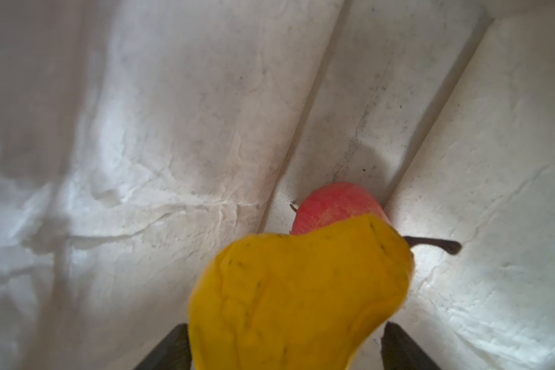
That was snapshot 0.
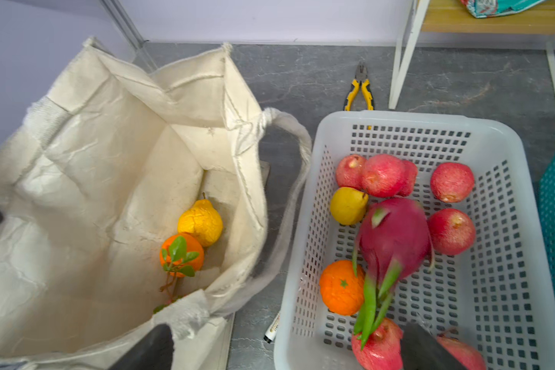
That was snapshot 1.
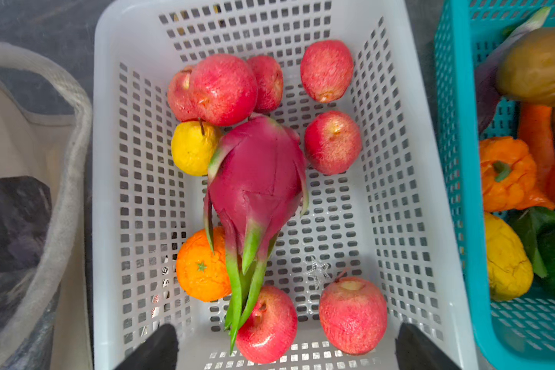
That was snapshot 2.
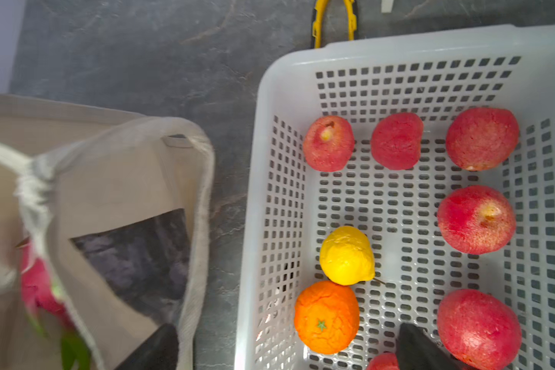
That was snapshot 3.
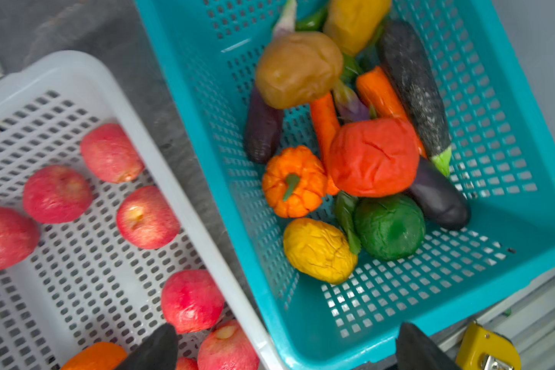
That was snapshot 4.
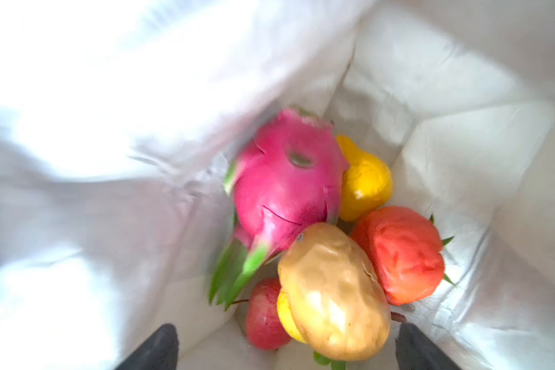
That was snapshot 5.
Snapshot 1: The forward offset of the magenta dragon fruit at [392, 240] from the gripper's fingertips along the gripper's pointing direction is 192 millimeters.
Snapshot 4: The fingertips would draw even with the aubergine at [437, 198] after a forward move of 164 millimeters.
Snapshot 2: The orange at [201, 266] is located 160 millimeters from the end effector's fingertips.
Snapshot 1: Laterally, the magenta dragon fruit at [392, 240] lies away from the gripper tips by 132 millimeters right.
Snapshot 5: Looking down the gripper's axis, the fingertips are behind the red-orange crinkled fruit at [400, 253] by 81 millimeters.
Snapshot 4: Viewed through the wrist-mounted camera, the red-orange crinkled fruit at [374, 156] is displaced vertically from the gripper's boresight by 18 millimeters up.
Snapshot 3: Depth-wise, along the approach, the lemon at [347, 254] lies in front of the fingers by 132 millimeters.
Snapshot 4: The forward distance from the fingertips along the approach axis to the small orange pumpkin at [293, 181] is 165 millimeters.
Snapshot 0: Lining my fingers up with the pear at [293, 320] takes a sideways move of 3 millimeters right.
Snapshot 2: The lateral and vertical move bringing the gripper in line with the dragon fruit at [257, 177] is 21 millimeters left and 2 millimeters up.
